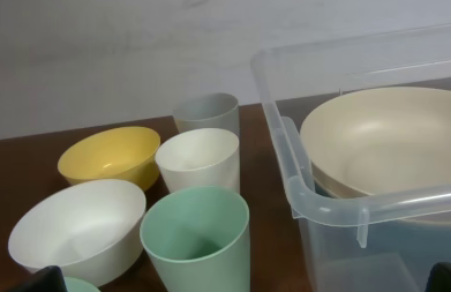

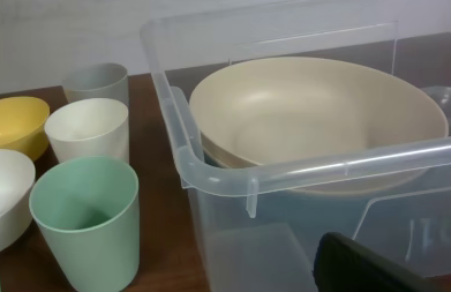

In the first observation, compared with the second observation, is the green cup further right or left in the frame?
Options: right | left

right

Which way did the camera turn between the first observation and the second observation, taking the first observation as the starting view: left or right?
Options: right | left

right

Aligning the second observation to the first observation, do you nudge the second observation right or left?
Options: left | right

right

